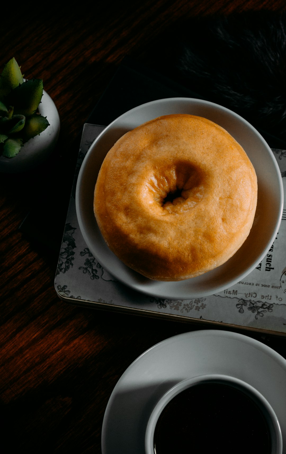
- Grasp planning: width of the plate rim near (161, 284)?
- 145 mm
- For my lab report, what is the width of the white ceramic plate near (261, 219)?
- 143 mm
- I'd like to know the width of the donut near (175, 197).
- 108 mm
